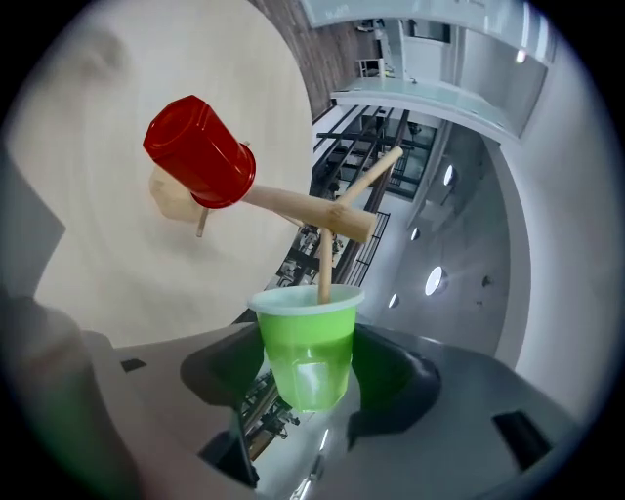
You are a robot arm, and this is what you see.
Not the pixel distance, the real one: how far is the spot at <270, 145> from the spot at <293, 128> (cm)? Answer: About 11.5 cm.
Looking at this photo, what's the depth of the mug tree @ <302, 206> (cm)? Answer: About 10.2 cm.
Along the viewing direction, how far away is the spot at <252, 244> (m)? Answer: About 0.456 m.
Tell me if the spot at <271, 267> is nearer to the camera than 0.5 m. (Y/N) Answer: N.
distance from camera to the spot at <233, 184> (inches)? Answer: About 4.4 in.
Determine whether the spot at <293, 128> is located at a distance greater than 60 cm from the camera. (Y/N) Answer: N.
